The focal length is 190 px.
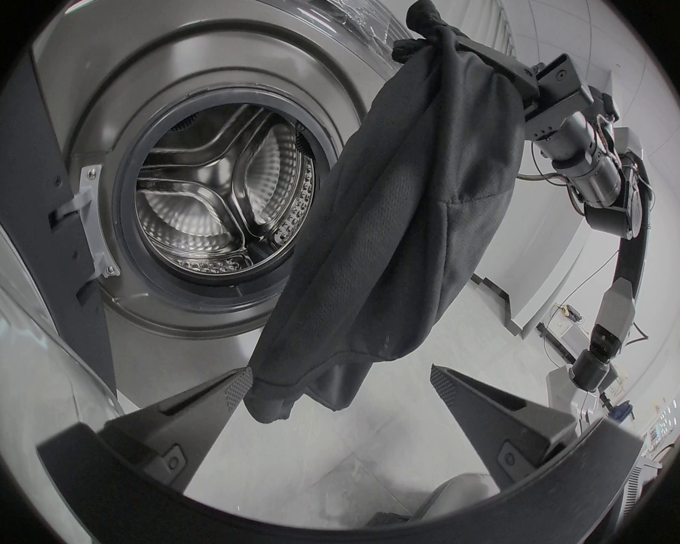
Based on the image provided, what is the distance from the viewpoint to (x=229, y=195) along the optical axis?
1.512 ft

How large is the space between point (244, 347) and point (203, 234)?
13.20 inches

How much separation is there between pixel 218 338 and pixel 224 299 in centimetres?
10.0

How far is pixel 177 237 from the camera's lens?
40.9 centimetres

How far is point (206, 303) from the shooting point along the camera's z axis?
276mm

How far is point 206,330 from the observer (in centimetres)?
29.9

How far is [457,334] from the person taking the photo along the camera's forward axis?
106.8 cm

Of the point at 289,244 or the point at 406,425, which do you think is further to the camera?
the point at 406,425

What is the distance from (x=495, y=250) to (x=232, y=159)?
2512 millimetres

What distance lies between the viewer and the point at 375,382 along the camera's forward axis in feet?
2.07

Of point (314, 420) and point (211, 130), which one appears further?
point (314, 420)

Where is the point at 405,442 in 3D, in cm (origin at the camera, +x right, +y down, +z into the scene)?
(21.2, 53.9, 45.8)

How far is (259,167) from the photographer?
18.56 inches

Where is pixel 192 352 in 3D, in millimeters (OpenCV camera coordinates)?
(-295, 161, 303)

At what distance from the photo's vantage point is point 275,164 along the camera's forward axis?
1.641ft

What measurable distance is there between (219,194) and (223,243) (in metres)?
0.16

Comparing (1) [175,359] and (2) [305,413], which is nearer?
(1) [175,359]

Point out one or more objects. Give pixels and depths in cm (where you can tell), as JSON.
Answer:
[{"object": "black garment", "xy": [395, 234]}, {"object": "drum", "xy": [221, 198], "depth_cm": 44.8}]
